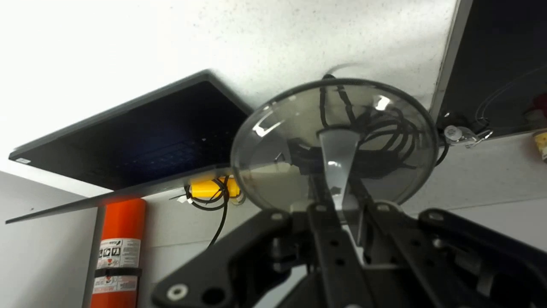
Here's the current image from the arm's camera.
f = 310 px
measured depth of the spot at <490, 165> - 56 cm
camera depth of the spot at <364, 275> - 8 cm
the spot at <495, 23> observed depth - 30 cm
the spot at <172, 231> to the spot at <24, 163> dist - 32 cm
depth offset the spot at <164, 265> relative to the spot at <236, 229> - 59 cm
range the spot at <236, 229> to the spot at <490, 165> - 60 cm
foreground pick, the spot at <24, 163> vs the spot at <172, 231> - the spot at <24, 163>
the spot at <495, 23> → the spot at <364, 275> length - 32 cm
